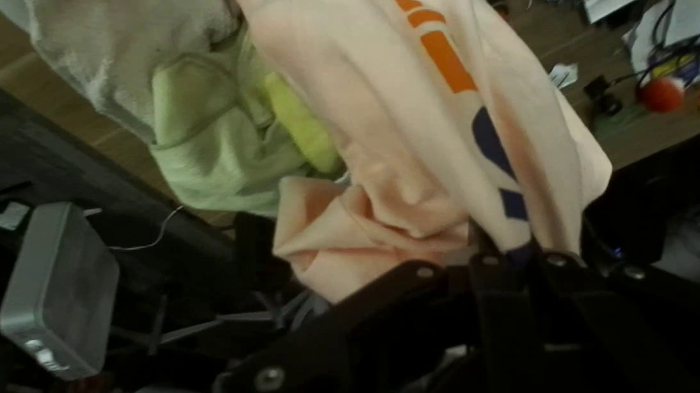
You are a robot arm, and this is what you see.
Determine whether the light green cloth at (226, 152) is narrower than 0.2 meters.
Yes
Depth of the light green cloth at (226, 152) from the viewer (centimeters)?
39.4 centimeters
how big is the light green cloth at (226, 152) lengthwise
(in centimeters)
15.0 centimeters
